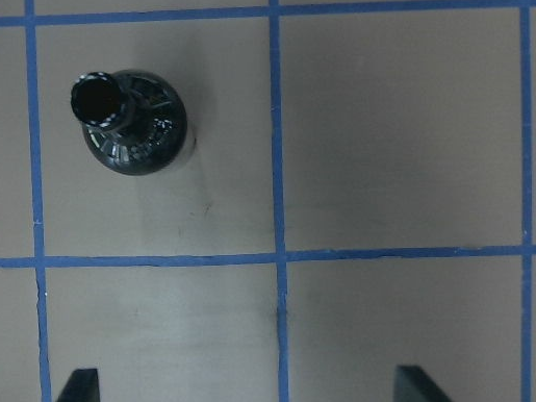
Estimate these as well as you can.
Question: Horizontal alignment with the lone bottle @ (124, 125) requires moving which way, left or right?
Answer: Left, that's it.

Question: To line the tool tip up with the lone bottle @ (124, 125), do you move up or down in the image?
Answer: Up, in its own frame.

Question: how far till the fingertips are even with the lone bottle @ (124, 125)
Answer: The lone bottle @ (124, 125): 9.0 cm.

